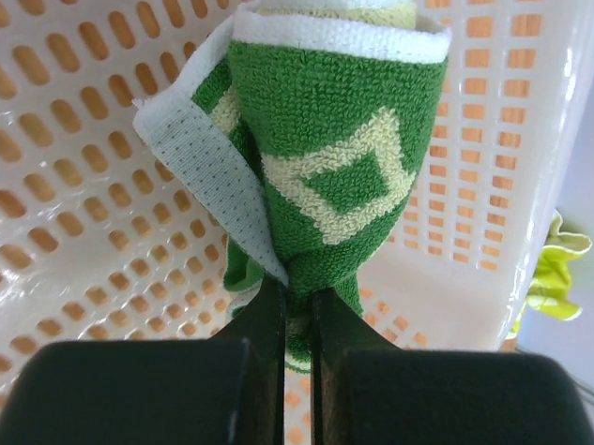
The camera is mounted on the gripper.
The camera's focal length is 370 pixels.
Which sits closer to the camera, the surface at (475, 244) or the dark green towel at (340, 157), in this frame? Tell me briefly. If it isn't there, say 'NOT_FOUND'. The dark green towel at (340, 157), I think.
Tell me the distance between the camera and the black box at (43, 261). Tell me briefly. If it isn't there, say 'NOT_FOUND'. NOT_FOUND
